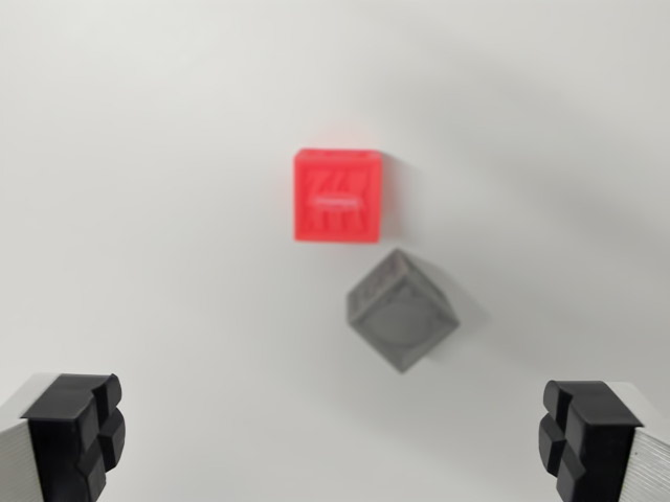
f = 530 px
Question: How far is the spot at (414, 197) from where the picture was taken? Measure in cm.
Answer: ~38.1 centimetres

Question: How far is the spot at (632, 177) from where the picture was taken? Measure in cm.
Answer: ~37.7 centimetres

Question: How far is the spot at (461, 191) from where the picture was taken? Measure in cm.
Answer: ~38.0 centimetres

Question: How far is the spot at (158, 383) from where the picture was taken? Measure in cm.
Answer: ~42.4 centimetres

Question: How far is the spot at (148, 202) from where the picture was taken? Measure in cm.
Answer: ~38.3 centimetres

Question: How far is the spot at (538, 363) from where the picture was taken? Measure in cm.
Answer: ~41.9 centimetres

